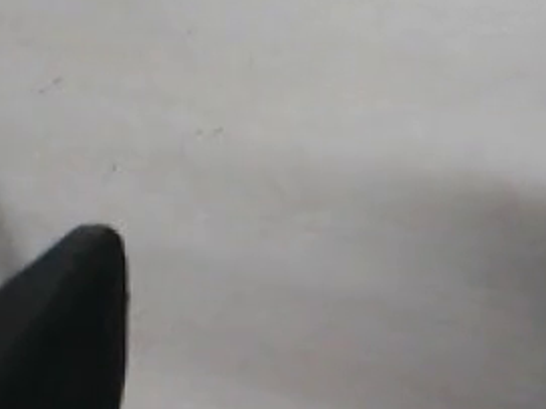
[request] Depth to pixel (87, 307), please.
[reply] 4.2 inches
[request] At what distance from the camera does pixel (162, 212) appear?
[reply] 9.5 inches
[request] How far back from the lens is pixel (347, 315)?
[reply] 8.7 inches
[request] Give me the depth of pixel (131, 35).
[reply] 9.3 inches
[request] What's the distance between pixel (246, 343) and pixel (131, 35)?
[reply] 3.0 inches
